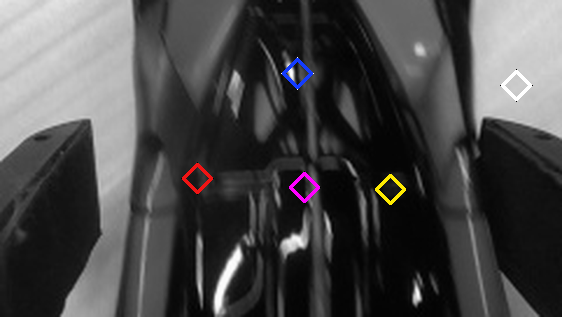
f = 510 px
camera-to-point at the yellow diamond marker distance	7.9 centimeters.
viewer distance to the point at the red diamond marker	8.0 centimeters.
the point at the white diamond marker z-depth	12.8 centimeters.
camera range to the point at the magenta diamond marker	7.8 centimeters.
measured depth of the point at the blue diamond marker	8.2 centimeters.
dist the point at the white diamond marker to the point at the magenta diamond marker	7.6 centimeters.
